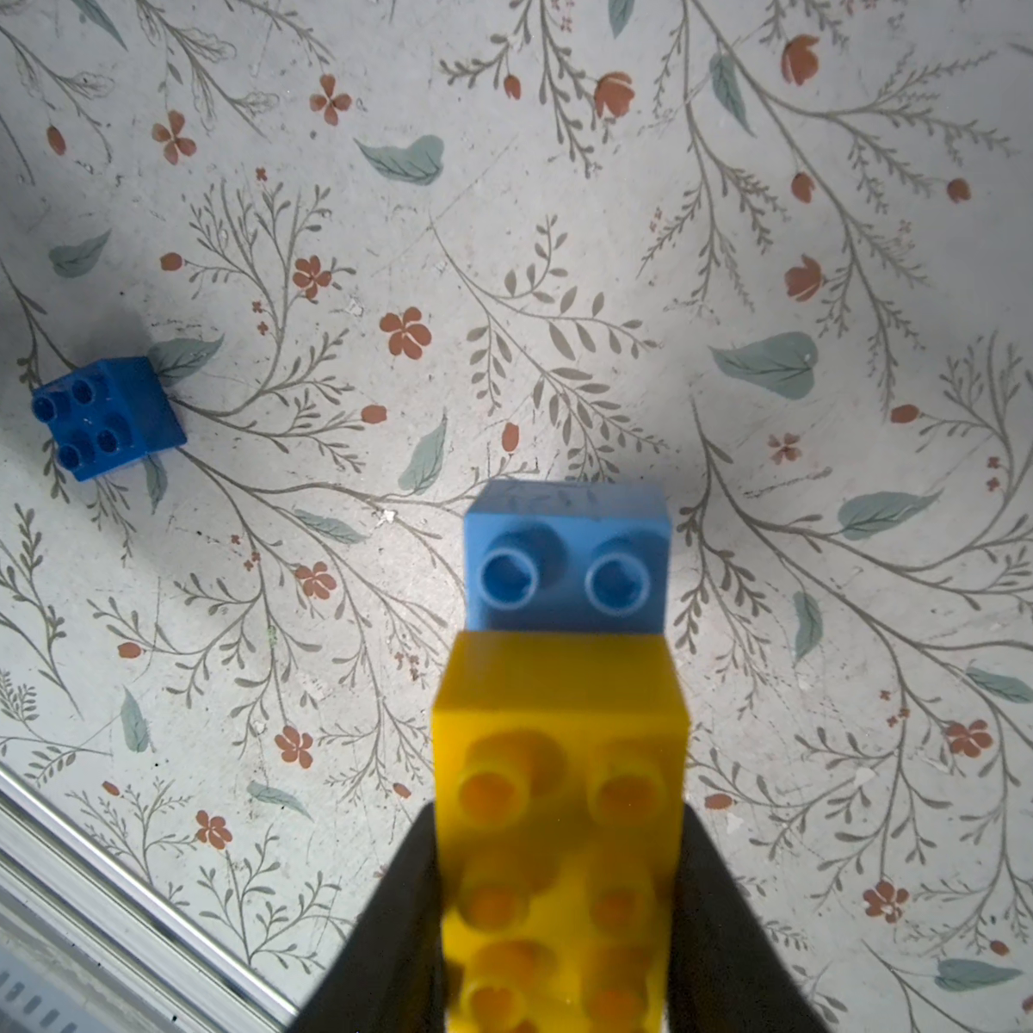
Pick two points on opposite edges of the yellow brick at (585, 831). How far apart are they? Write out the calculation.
Real span ≈ 3.2 cm
Edge pixels: (437, 831), (679, 831)
Span in pixels = 679 − 437 = 242 px
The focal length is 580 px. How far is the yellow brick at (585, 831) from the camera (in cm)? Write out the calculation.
Depth = focal length × real span ÷ span in pixels = 580 × 3.2 ÷ 242 = 7.7 cm
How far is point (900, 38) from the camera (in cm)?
16.2
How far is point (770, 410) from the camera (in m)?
0.19
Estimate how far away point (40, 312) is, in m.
0.21
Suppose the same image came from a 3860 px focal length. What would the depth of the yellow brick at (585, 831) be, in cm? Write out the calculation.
Depth = focal length × real span ÷ span in pixels = 3860 × 3.2 ÷ 242 = 51.0 cm
